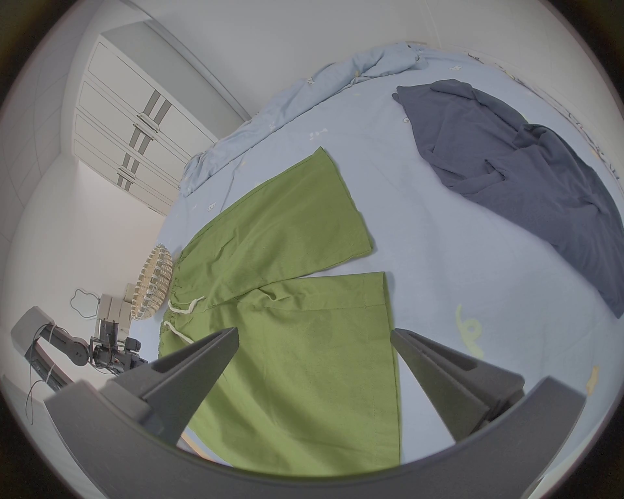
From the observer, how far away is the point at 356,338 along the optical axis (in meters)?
0.150

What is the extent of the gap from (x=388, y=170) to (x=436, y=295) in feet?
0.594

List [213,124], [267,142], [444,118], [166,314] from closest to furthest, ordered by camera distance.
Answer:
1. [444,118]
2. [166,314]
3. [267,142]
4. [213,124]

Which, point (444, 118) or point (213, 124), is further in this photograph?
point (213, 124)

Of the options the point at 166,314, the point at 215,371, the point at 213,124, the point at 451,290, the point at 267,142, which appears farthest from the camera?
the point at 213,124

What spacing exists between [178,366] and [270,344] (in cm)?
16.2

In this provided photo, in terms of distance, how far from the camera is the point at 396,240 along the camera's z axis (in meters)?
0.173

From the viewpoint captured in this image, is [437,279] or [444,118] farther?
[444,118]

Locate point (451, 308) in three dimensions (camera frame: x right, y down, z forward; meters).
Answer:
(0.126, 0.053, 0.121)

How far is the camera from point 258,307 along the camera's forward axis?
22.1cm

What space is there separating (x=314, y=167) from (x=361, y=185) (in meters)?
0.111

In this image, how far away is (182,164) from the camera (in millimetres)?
1183

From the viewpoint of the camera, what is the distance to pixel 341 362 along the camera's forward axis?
14.5 cm

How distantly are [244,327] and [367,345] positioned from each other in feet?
0.552

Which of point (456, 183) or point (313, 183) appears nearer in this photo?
point (456, 183)

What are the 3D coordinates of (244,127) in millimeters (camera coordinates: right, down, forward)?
(-284, -521, 592)

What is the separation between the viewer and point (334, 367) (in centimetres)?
14.6

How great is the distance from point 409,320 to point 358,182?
19.4cm

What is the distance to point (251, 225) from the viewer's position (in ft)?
0.973

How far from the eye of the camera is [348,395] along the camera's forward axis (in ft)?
0.417

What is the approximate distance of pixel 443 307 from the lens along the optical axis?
0.125 m

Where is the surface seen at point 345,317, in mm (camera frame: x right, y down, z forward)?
(35, 68, 163)

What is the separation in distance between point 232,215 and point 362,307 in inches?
12.96
